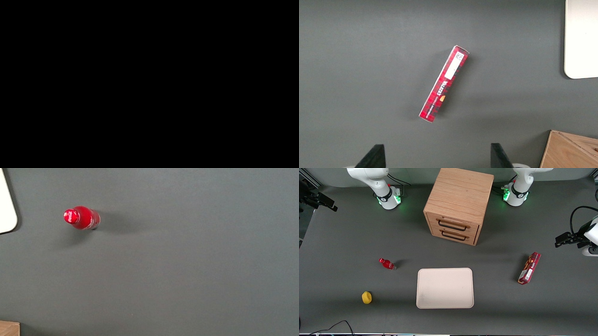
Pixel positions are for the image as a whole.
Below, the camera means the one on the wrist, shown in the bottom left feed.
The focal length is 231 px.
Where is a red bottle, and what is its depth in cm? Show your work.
Location: (81, 218)
Opposite edges: (81, 206), (81, 229)
Span in pixels = 229 - 206 = 23 px
Physical span ≈ 5.3 cm
Depth = focal length · physical span / span in pixels = 231 · 5.3 / 23 = 53.2 cm
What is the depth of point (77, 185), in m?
0.61
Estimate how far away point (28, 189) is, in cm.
61.2
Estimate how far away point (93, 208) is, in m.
0.62
